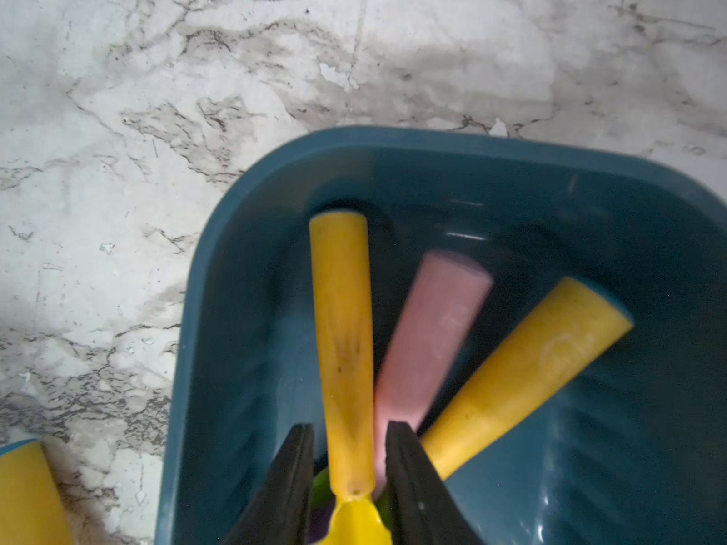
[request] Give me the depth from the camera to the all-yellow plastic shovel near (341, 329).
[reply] 12.0 centimeters
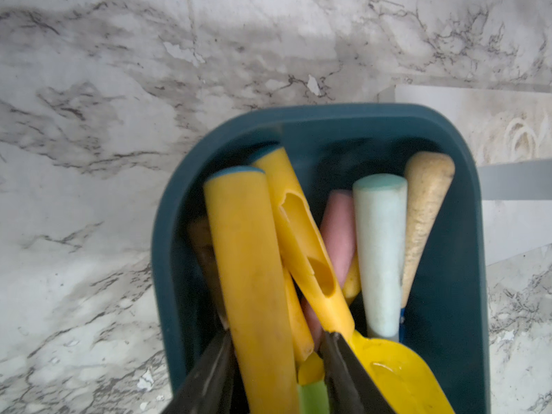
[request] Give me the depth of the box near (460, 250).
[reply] 13.8 centimeters
